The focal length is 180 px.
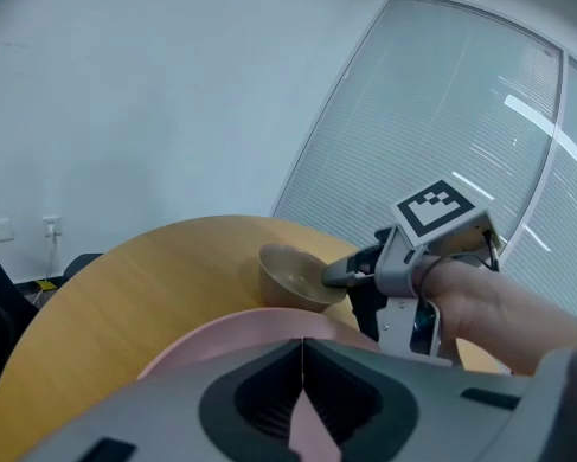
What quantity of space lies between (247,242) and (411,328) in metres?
0.286

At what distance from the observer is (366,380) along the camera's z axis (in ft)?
0.163

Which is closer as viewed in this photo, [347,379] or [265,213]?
[347,379]

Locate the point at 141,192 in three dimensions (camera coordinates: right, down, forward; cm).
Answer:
(-65.7, -19.0, 68.8)

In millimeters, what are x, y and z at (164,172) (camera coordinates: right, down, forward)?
(-554, -274, 713)

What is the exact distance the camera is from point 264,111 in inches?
32.60

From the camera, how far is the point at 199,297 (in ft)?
0.555

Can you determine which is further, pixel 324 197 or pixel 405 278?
pixel 324 197

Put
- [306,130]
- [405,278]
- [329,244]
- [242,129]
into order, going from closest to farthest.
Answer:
[405,278], [329,244], [242,129], [306,130]

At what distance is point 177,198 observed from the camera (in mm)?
801

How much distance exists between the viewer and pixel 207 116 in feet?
2.333

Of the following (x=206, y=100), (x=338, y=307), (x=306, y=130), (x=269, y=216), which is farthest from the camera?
(x=269, y=216)

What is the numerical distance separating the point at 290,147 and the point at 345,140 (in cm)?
30.1

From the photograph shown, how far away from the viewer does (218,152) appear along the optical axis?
81.3 cm

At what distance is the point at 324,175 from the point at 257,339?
0.919m

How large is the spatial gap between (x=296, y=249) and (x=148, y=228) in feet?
2.858

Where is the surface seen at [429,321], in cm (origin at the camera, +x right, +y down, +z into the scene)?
(11.0, 6.8, 10.4)

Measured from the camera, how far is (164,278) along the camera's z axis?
0.554 feet

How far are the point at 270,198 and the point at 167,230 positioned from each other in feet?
2.802

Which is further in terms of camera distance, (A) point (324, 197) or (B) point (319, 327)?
(A) point (324, 197)

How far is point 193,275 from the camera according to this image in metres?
0.195

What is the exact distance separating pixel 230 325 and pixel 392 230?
0.164 m

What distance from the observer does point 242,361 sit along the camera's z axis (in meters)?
0.068
